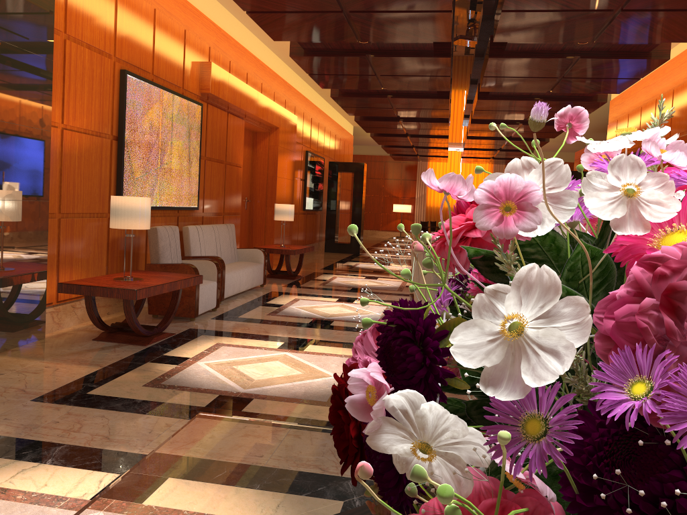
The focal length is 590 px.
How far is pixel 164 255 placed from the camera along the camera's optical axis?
20.9 ft

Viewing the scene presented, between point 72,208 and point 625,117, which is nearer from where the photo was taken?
point 72,208

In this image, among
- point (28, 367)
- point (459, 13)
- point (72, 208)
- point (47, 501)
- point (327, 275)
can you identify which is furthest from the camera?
point (327, 275)

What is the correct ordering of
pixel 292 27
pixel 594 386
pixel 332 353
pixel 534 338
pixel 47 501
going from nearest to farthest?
pixel 534 338 < pixel 594 386 < pixel 47 501 < pixel 332 353 < pixel 292 27

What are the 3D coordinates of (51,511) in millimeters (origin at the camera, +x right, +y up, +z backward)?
(-1169, -1112, -2380)

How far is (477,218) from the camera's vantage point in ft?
1.45

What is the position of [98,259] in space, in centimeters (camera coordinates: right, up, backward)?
(-247, -26, -598)

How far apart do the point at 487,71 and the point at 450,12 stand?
257 centimetres

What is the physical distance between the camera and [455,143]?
24.9 metres

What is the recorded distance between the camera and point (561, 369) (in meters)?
0.31

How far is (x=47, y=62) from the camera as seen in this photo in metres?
4.98

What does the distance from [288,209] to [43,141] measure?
5263 millimetres

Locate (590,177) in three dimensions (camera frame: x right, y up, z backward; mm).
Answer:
(184, 42, -444)

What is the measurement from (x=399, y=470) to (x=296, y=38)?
23.8 feet

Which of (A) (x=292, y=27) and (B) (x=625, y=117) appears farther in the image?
(B) (x=625, y=117)

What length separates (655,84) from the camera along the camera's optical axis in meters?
10.6

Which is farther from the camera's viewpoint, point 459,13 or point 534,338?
point 459,13

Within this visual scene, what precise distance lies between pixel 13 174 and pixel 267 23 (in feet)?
10.7

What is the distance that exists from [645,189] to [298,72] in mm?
13157

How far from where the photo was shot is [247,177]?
11412 mm

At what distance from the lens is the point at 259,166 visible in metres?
11.6

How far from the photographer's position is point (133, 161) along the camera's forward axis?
6428mm

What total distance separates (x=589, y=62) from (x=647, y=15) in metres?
1.86
